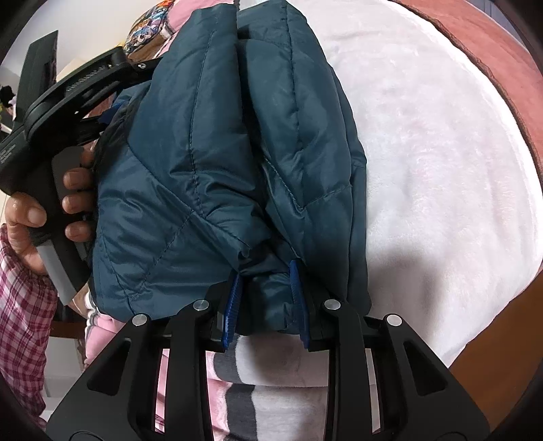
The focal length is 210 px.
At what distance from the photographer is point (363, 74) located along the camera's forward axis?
13.4 centimetres

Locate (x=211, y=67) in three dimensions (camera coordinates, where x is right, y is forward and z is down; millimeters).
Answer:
(-39, 110, -101)

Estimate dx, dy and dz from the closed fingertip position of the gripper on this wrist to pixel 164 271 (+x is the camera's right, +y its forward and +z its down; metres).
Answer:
(-0.075, 0.001, 0.002)

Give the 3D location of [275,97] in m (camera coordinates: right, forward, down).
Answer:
(0.004, 0.115, -0.075)

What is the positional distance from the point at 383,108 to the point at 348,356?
0.518 feet

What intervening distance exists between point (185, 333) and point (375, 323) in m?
0.078

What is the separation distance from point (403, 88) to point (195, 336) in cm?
20.3

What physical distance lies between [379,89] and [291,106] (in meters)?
0.084

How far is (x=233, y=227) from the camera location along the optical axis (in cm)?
11.3

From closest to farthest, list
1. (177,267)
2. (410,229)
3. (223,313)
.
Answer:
(223,313) < (410,229) < (177,267)

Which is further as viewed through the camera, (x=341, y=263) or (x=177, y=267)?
(x=177, y=267)

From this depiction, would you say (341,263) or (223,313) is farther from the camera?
(341,263)

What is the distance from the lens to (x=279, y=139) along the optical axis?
11.7 centimetres

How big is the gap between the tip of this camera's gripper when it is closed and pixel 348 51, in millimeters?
213

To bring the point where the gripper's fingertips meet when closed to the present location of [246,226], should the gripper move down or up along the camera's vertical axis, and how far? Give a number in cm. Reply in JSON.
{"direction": "up", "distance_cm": 3.1}

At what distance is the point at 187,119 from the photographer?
0.112 meters

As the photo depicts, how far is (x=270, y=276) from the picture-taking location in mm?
124

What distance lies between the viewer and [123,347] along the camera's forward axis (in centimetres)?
5.2

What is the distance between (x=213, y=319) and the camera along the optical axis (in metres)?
0.079

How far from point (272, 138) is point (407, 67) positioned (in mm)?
142

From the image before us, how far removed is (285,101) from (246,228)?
0.080 metres

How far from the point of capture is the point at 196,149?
11.1cm

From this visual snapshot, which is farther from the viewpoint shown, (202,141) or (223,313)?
(202,141)

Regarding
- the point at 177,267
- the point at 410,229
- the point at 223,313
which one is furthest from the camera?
the point at 177,267

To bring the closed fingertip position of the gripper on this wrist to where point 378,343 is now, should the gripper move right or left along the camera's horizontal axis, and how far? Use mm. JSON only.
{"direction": "right", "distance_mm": 42}

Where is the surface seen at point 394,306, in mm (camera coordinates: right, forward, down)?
(74, 98, 53)

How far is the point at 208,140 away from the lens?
111 mm
